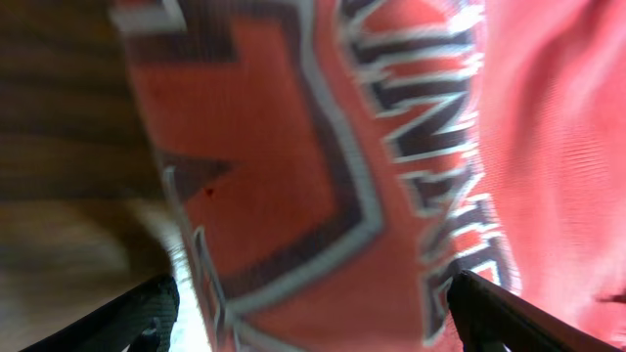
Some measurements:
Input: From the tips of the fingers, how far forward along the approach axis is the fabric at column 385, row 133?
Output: 42 millimeters.
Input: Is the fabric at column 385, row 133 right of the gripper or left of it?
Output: Right.
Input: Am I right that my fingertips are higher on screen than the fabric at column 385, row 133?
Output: No.
